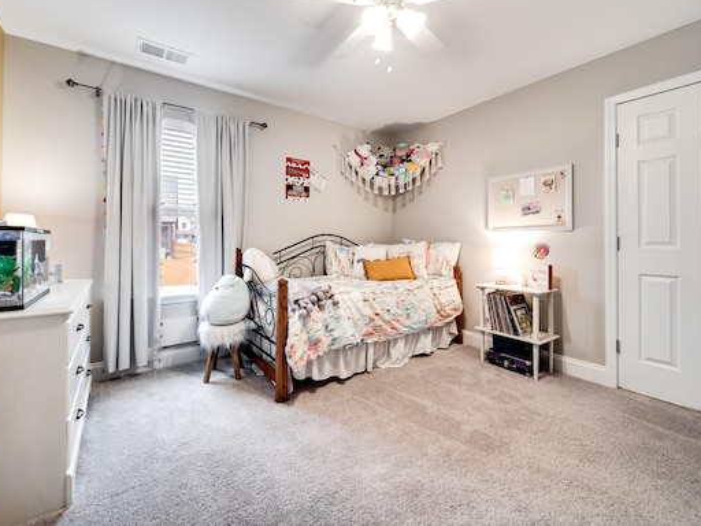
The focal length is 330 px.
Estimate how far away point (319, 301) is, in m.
2.364
